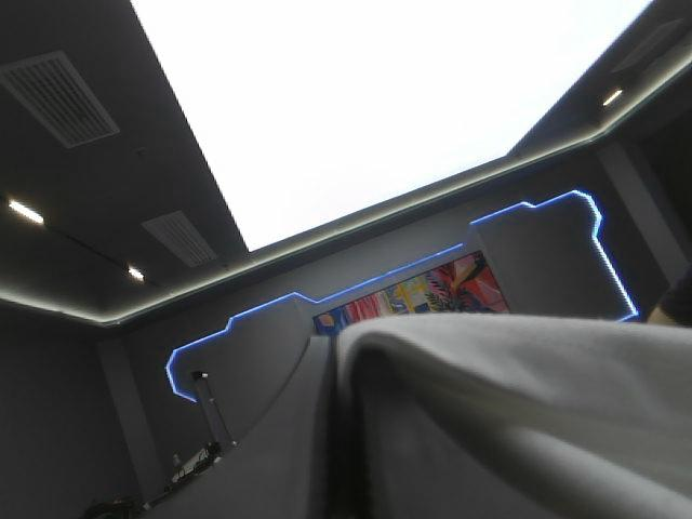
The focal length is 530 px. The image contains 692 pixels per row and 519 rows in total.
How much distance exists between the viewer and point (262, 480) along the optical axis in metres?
0.066

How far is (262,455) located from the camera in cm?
7.2

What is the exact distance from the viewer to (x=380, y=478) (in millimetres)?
67

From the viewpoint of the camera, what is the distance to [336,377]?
4.09 inches

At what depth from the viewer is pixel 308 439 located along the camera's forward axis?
0.076 m

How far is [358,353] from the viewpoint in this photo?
0.105m

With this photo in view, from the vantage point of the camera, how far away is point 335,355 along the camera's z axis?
0.348 feet

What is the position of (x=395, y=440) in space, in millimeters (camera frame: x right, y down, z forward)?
(8, 29, 76)

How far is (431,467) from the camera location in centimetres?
6.9

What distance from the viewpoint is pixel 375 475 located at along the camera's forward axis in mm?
68

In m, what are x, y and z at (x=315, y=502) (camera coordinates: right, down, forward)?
(-0.003, 0.031, 0.063)

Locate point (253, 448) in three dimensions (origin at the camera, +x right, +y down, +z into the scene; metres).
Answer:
(-0.012, 0.030, 0.074)
